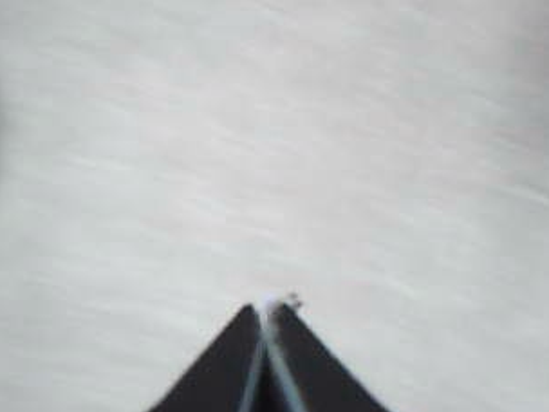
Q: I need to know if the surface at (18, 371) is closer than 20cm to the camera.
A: No.
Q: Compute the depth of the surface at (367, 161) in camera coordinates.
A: 31.4cm.
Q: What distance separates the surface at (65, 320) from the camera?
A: 32.4cm from the camera.
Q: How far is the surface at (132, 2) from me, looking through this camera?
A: 32.2cm or so.
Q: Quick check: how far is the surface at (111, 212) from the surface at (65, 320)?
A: Approximately 4.6cm.
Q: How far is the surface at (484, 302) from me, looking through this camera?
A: That's 31.0cm.
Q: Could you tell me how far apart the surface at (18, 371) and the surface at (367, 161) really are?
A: About 16.0cm apart.
